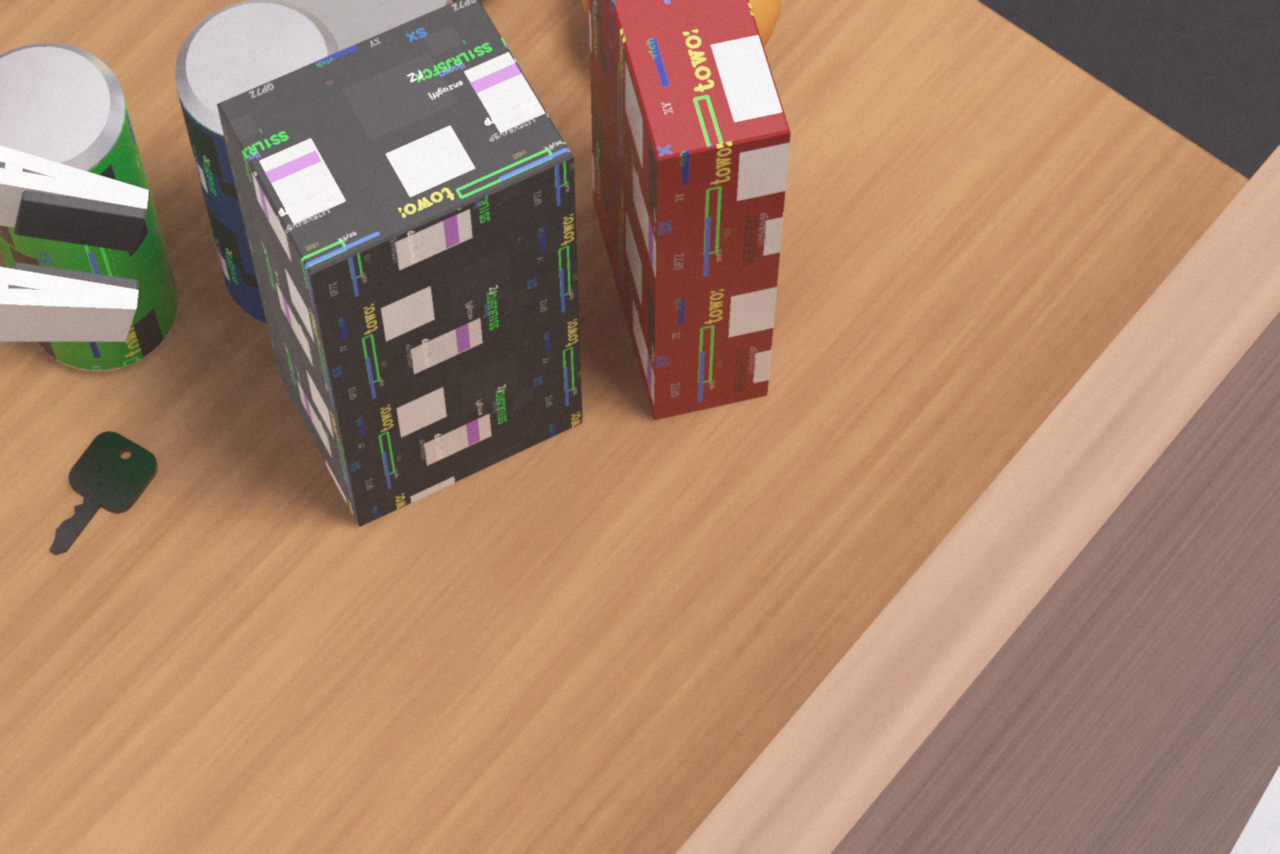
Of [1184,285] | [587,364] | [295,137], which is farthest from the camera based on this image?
[587,364]

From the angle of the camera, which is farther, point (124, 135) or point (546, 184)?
point (124, 135)

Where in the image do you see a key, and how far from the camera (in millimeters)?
[105, 483], 1033 millimeters

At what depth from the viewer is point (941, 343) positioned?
1.061 meters

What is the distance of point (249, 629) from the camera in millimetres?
1013

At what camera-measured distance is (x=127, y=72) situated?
111.1cm

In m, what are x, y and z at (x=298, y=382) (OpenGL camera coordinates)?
(-0.114, 0.015, -1.009)

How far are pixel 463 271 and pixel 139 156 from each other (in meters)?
0.134

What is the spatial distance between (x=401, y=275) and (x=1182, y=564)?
1.025ft

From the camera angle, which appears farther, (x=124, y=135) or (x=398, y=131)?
(x=124, y=135)

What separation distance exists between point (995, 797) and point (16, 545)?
48.4 centimetres

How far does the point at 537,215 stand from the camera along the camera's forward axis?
90.7 cm

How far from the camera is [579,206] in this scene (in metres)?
1.086

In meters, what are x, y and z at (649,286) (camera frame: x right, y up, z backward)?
(0.003, 0.046, -0.976)

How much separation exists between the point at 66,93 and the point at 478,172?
0.151 metres

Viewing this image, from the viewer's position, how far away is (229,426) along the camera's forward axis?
1.046 m

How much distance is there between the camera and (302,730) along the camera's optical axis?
997 millimetres

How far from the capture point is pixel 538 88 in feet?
3.635
